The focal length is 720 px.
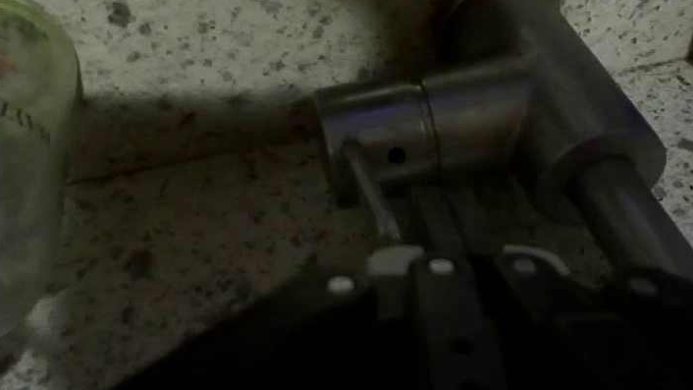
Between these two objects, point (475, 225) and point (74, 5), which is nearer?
point (475, 225)

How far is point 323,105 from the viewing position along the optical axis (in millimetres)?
269

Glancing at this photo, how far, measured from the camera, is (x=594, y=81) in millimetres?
266

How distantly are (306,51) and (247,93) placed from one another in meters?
0.034

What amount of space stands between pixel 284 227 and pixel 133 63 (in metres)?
0.096

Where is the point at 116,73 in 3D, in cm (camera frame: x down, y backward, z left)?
(-5.3, -30.5, 10.0)

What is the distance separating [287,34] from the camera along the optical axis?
311 mm

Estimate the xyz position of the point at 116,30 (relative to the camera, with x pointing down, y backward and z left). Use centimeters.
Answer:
(-6.8, -29.1, 9.6)

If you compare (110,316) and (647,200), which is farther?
(110,316)

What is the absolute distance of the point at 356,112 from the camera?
266mm

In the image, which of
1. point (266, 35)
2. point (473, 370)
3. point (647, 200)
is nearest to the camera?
point (473, 370)

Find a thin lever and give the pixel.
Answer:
[372, 189]

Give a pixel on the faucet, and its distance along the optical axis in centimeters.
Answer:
[561, 77], 26.8 centimeters

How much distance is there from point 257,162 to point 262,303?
0.766 feet

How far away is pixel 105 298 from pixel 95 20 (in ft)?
0.378

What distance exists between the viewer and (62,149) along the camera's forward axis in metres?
0.250

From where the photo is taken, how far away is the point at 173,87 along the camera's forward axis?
31.7 cm

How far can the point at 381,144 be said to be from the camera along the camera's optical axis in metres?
0.266

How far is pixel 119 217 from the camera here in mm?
327
